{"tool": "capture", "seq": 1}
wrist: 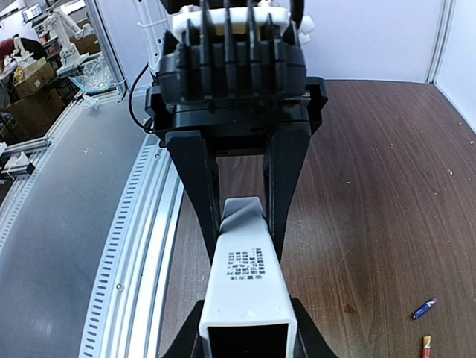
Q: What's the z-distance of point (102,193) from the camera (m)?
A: approximately 0.461 meters
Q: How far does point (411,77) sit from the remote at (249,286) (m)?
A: approximately 0.872 meters
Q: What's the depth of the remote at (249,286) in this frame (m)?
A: approximately 0.081 meters
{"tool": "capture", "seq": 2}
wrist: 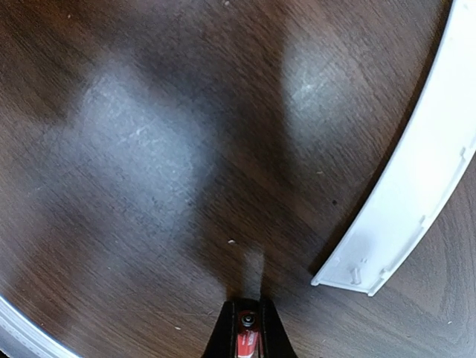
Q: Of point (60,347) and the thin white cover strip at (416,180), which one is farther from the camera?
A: point (60,347)
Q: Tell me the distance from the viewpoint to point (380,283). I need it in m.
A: approximately 0.081 meters
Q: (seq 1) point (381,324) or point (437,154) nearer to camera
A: point (381,324)
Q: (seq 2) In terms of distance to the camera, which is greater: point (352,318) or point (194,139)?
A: point (352,318)
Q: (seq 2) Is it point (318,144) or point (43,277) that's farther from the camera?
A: point (43,277)
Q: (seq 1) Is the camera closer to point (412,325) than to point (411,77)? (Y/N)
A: Y
